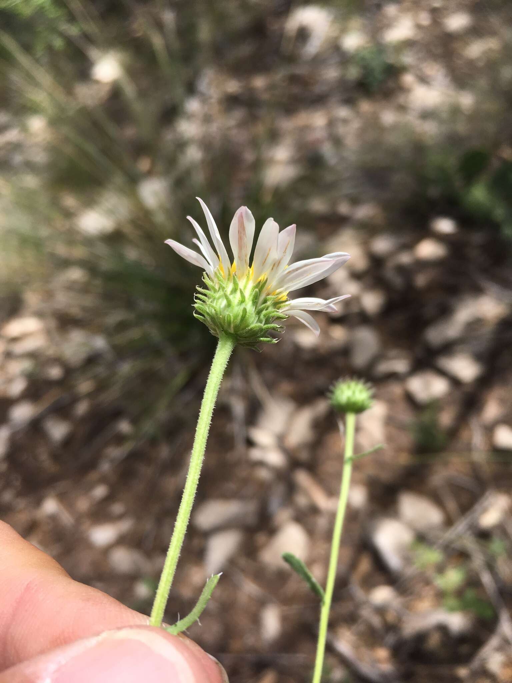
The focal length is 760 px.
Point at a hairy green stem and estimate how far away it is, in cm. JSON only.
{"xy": [192, 476], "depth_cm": 7.7}
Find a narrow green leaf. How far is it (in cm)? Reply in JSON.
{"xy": [196, 608], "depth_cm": 7.2}
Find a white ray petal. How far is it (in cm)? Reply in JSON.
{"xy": [309, 271], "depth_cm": 9.0}
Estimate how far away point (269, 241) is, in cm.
8.8
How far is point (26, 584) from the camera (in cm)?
10.2
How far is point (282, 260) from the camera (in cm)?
9.0
